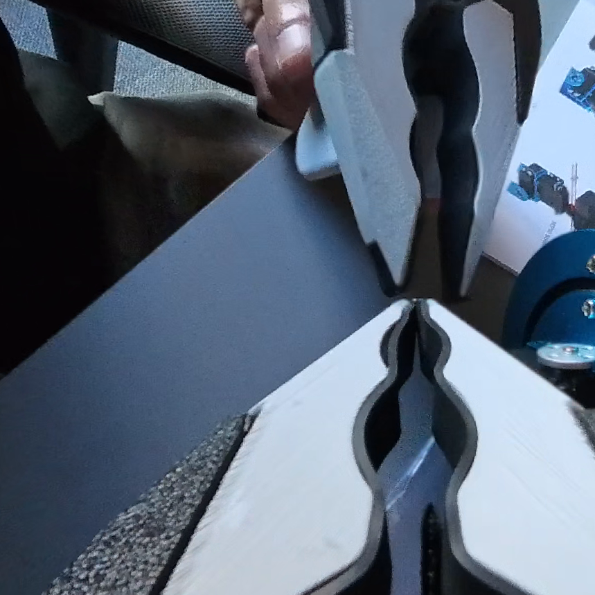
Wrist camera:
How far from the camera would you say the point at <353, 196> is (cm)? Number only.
16.3
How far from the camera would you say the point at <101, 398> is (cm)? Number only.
22.2
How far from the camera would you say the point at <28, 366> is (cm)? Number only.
22.6
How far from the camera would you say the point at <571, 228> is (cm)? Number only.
27.4
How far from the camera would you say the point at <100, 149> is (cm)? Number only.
43.6
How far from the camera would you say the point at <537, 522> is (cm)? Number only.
6.7
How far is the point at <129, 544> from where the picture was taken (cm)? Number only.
7.6
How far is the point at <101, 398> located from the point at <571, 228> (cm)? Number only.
23.1
